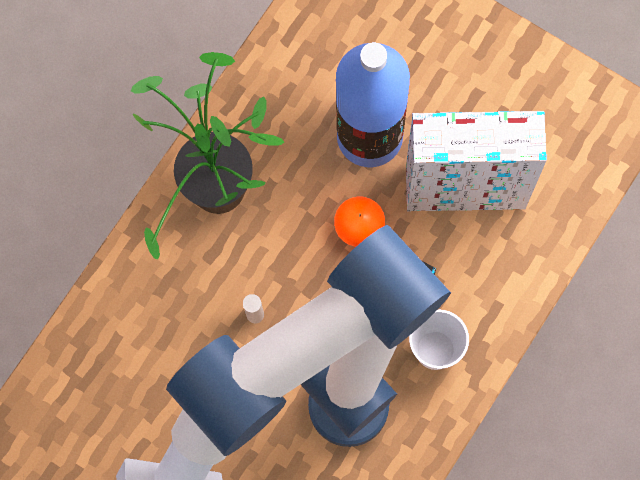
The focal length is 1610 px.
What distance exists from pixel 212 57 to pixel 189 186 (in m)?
0.277

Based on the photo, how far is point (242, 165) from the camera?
203.2cm

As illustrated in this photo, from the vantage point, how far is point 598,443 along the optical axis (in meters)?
2.924

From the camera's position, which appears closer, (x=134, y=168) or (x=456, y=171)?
(x=456, y=171)

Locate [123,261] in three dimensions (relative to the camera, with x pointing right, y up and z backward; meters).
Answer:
(-0.256, -0.028, -2.098)

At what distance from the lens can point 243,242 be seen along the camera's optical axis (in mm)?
2101

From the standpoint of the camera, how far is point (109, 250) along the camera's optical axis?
6.896ft

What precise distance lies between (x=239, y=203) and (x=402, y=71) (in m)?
0.336

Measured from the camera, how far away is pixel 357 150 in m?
2.059

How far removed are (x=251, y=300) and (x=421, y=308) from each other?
600 mm

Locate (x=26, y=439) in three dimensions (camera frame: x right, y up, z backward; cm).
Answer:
(-37.4, -25.4, -204.6)

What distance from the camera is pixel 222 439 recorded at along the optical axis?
1484 mm

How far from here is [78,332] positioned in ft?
6.815

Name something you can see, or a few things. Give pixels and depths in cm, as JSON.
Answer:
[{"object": "cup", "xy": [440, 340], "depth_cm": 206.3}, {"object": "bottle", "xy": [371, 103], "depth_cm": 188.4}]

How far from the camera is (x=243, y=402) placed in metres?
1.477

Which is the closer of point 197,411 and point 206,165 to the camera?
point 197,411

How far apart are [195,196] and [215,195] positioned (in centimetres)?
2.5

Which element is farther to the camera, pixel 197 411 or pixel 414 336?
pixel 414 336
